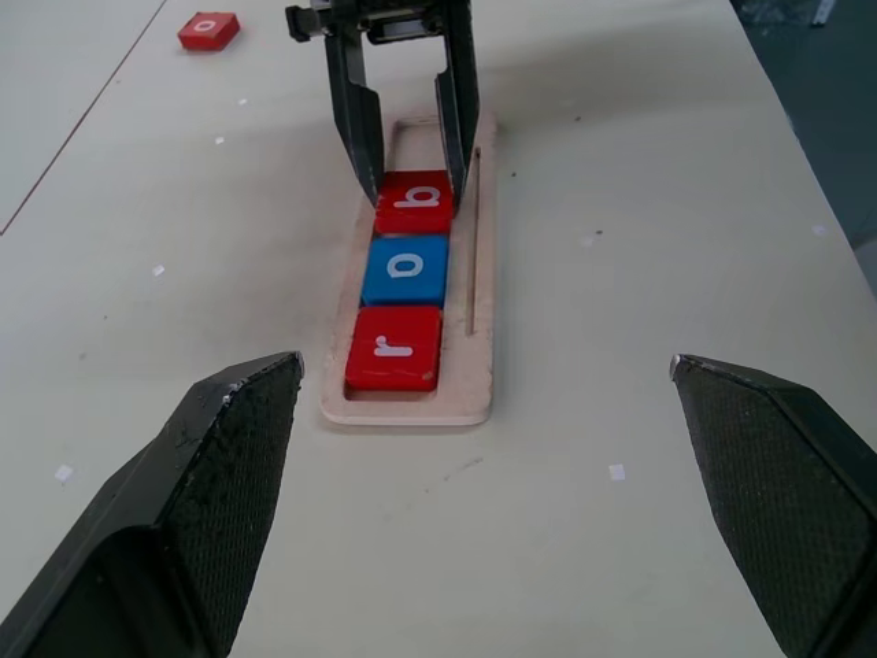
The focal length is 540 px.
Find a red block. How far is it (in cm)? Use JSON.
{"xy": [398, 339], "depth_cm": 18.2}
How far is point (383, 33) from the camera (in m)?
0.202
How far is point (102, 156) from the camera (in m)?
0.275
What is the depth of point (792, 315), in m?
0.181
